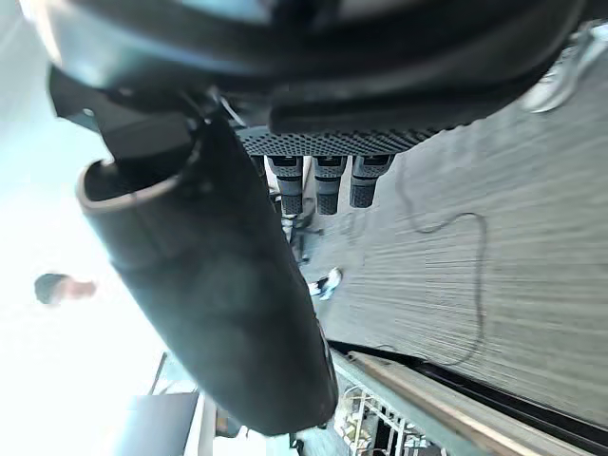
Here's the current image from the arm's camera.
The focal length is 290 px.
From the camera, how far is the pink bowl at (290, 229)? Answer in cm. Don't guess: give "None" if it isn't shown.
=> None
Which one is closer up, the spot at (295, 146) or the grey floor at (513, 237)? Don't guess: give "None" if it isn't shown.
=> That would be the spot at (295, 146).
